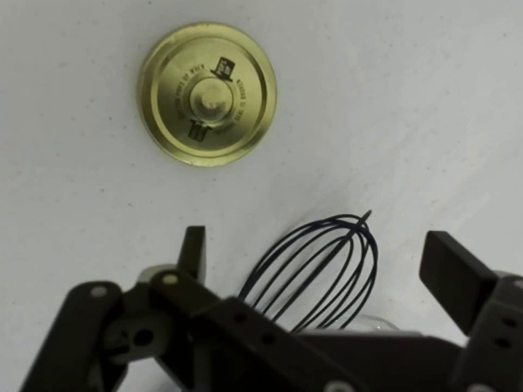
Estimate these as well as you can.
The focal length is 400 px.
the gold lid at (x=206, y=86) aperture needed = 0.064 metres.
